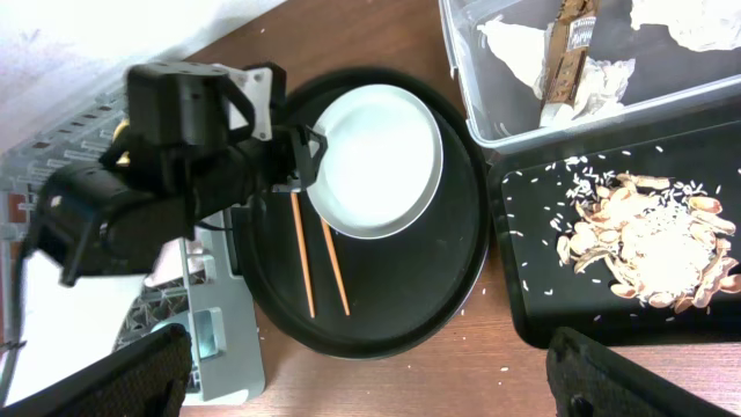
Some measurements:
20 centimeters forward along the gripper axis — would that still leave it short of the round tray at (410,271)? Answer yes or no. yes
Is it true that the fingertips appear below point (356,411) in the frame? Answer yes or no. No.
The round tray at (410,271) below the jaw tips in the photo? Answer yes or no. No.
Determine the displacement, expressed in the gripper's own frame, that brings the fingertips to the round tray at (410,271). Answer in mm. It's 49 millimeters to the right, 181 millimeters down and 301 millimeters forward in the gripper's frame.
